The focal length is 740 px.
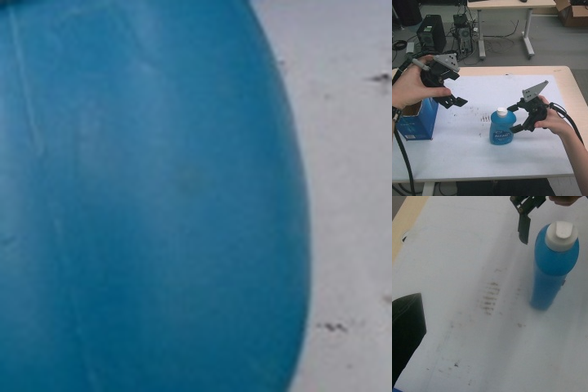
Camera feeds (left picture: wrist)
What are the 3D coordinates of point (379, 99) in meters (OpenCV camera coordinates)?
(0.072, -0.038, 0.331)

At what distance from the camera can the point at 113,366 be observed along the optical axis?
0.219 feet

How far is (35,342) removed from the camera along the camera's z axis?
0.065m

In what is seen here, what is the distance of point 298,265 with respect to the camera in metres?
0.078

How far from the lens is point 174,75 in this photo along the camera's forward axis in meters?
0.068

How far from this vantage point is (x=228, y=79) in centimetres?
7.1

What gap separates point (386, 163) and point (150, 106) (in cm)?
24.8

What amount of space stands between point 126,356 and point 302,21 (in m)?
0.329

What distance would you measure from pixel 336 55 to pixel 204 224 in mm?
300

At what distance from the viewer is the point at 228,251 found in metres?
0.070

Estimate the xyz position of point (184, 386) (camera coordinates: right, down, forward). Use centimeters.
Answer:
(-0.1, 1.8, 6.9)

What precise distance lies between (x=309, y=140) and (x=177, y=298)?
25.4 cm

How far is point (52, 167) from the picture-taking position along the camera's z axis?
0.064 m

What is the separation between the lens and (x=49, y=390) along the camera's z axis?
0.216 feet

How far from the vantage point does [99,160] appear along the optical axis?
6.5cm

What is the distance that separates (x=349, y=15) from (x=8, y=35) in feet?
1.090

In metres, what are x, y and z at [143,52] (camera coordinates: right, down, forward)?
(-0.005, -0.013, 0.067)
